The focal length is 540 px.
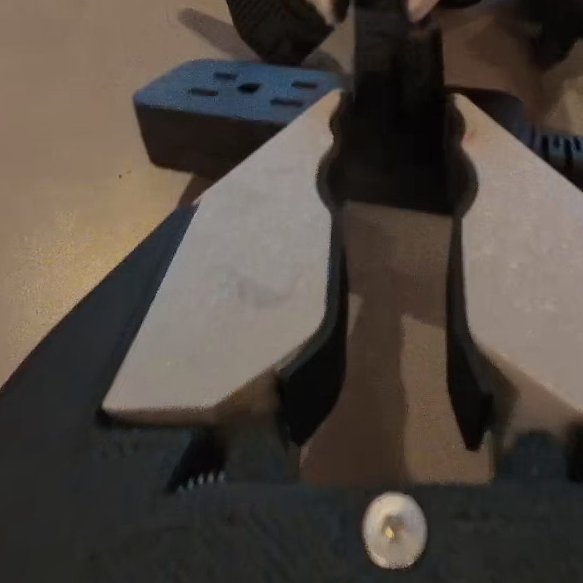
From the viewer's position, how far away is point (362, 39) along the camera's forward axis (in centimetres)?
12.5

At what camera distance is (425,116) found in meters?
0.132

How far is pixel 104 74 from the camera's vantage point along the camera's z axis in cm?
22.4

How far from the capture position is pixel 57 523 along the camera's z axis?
2.64 inches

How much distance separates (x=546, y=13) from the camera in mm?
228

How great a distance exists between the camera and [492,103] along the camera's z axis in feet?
0.474

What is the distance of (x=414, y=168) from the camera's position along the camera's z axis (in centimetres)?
13.9

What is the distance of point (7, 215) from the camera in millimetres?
205
